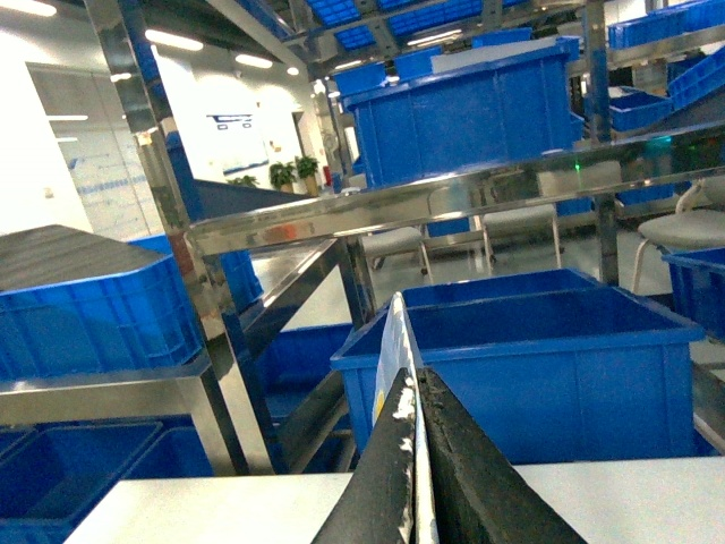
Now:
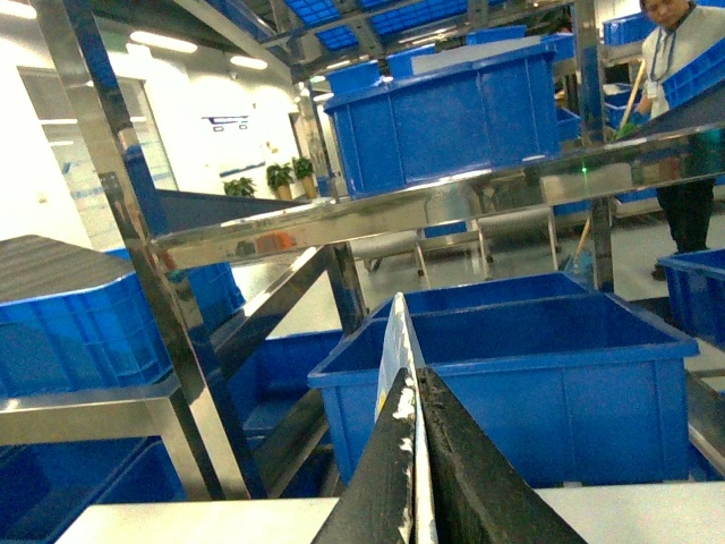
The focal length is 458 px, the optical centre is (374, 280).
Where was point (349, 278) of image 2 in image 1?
[359, 273]
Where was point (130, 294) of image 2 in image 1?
[162, 279]
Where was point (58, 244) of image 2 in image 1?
[81, 233]
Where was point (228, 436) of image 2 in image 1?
[255, 414]
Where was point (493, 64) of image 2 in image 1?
[511, 64]
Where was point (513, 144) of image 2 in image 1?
[528, 142]
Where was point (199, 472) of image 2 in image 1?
[226, 448]
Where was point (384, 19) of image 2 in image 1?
[400, 20]
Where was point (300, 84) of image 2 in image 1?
[318, 81]
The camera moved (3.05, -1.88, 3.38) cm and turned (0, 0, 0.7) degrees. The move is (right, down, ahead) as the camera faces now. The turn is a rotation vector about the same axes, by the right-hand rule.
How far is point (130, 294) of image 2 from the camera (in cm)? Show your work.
Match in image 1: (162, 279)
Lens distortion: small
With the camera's turn undone = (162, 279) rotated by (0, 0, -0.7) degrees = (162, 282)
Shift in x = 162 - 130 = 32 px
Pixels from centre = 162 - 374 = -212 px
Depth = (focal length · move right - pixels from centre · move ahead) / shift = (458 · 3.05 - (-212) · 3.38) / 32 = (1396.9 - (-716.56)) / 32 = 2113.46 / 32 = 66.0 cm
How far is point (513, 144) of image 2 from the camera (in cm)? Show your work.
Match in image 1: (528, 142)
Lens distortion: small
With the camera's turn undone = (528, 142) rotated by (0, 0, -0.7) degrees = (526, 140)
Shift in x = 526 - 513 = 13 px
Pixels from centre = 526 - 374 = 152 px
Depth = (focal length · move right - pixels from centre · move ahead) / shift = (458 · 3.05 - 152 · 3.38) / 13 = (1396.9 - 513.76) / 13 = 883.14 / 13 = 67.9 cm
